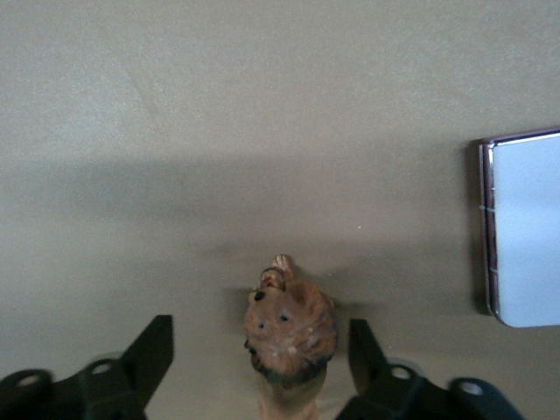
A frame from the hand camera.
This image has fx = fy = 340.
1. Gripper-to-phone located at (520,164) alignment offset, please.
Shift 10.6cm to the right and 8.4cm up.
